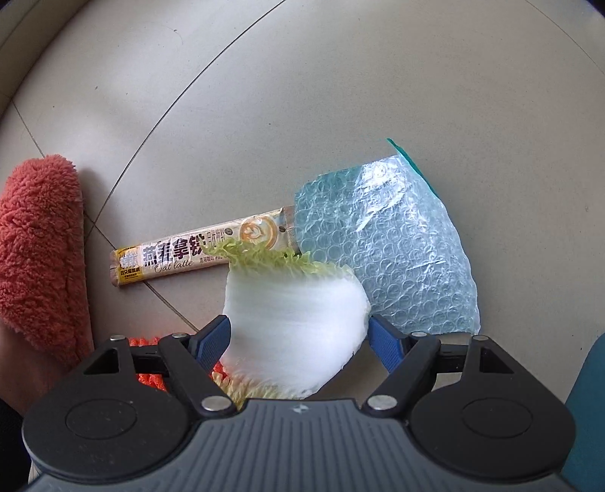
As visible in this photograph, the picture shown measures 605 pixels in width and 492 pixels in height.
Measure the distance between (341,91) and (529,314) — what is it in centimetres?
22.5

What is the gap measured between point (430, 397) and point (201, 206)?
0.591ft

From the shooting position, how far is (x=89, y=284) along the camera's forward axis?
0.645 ft

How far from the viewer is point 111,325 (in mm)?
192

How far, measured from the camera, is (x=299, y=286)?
6.20 inches

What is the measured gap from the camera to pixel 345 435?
50mm

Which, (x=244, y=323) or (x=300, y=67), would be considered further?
(x=300, y=67)

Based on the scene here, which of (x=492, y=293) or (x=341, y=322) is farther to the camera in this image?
(x=492, y=293)

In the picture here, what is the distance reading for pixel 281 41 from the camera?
0.192 meters

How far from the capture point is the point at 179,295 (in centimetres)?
18.7

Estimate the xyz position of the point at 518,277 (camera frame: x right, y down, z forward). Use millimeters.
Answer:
(162, 18, 167)

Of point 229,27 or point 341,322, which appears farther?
point 229,27

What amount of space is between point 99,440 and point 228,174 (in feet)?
0.585

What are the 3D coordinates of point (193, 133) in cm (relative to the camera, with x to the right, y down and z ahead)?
(-8.5, -9.3, 19.3)

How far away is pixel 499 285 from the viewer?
168 millimetres

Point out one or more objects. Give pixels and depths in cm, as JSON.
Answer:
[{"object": "floor", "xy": [340, 76], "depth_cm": 18.6}, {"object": "oat latte stick pack", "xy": [197, 250], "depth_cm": 17.9}, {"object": "cabbage leaf", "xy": [295, 326], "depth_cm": 15.3}]

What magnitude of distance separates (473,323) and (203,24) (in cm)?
35.3

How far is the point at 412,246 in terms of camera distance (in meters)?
0.160
